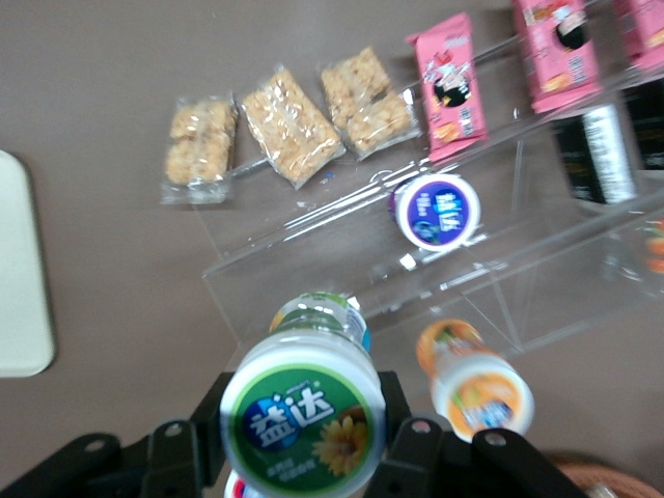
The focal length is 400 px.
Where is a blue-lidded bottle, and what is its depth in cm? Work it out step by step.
Location: (436, 210)
Endpoints: (398, 227), (477, 196)
Size in pixels = sqrt((477 - 398)**2 + (227 - 196)**2) = 85 px
Physical size ~ 5.8 cm
Distance = focal length * physical size / size in pixels = 400 * 5.8 / 85 = 27.3 cm
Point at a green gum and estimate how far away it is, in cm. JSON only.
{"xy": [300, 421], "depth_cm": 12.3}
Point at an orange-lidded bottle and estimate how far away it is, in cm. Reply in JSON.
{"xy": [475, 386], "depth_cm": 23.3}
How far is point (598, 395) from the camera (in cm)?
48.1
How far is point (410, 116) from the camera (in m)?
0.374
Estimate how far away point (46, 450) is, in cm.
50.3
